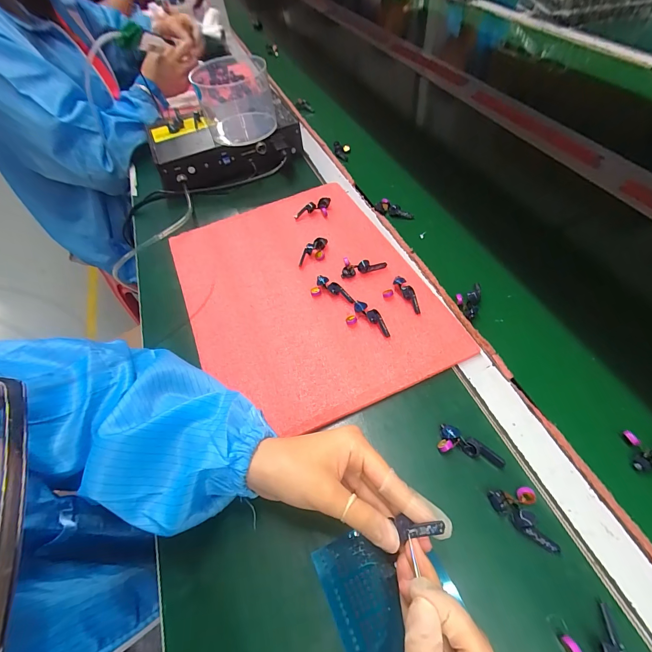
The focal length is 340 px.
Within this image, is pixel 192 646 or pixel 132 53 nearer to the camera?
pixel 192 646

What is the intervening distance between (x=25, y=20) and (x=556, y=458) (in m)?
0.947

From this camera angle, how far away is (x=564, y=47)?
0.916 m

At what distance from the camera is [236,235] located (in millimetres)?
478

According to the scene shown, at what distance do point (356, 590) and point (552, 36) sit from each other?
4.241ft

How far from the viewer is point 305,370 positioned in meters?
0.340

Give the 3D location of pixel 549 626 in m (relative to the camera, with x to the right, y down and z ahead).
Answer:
(0.149, 0.199, 0.220)

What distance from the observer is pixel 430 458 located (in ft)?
0.951

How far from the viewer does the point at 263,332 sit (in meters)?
0.375

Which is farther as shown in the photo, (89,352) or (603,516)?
(89,352)

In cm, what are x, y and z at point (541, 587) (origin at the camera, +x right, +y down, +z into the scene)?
(15.1, 18.2, 23.2)

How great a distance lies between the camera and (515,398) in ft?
1.023

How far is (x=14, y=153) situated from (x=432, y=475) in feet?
2.784

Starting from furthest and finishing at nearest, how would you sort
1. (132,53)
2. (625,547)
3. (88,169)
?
(132,53) → (88,169) → (625,547)

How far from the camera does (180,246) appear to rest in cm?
47.5

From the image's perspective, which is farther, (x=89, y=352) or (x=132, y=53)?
(x=132, y=53)

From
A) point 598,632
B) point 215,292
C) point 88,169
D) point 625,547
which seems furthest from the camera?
point 88,169

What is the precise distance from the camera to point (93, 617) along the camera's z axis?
24.0cm

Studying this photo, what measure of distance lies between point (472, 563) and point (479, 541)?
1.6 centimetres

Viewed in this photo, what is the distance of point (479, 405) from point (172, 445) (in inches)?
10.40

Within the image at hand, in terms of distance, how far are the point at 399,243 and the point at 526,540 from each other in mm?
345

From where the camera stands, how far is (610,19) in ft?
2.794

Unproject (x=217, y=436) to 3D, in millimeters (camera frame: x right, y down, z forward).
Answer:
(-76, 77, 238)
